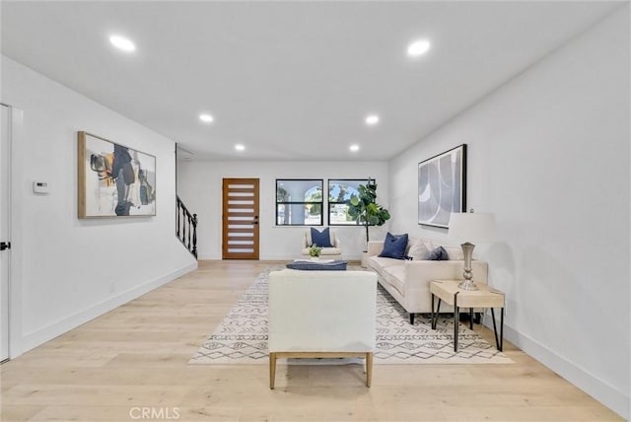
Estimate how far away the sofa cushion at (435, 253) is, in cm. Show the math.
Endpoints: (425, 257), (448, 256)
Actual span ≈ 27.9 cm
Apparent span = √((448 − 425)² + (257 − 256)²) = 23 px
Focal length ≈ 290 px
Distance = focal length × actual span / apparent span = 290 × 27.9 / 23 = 351.8 cm
